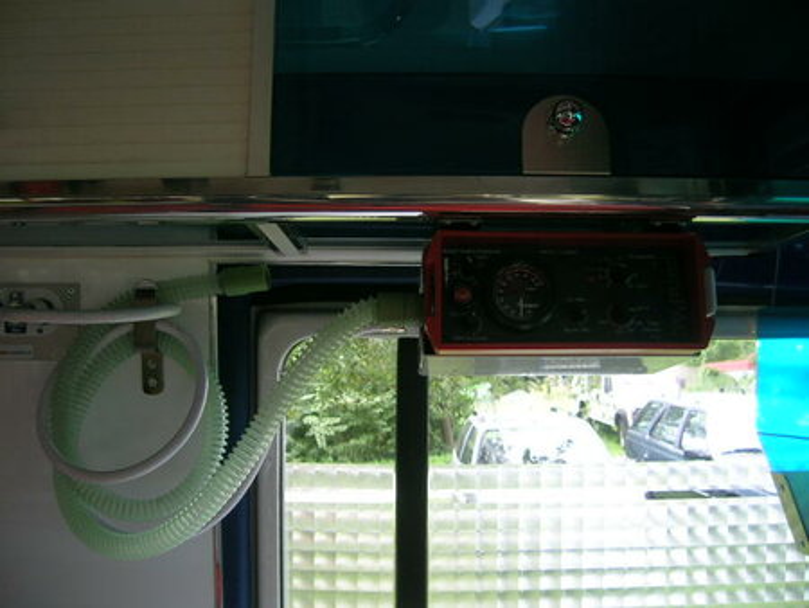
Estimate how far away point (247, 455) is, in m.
0.69
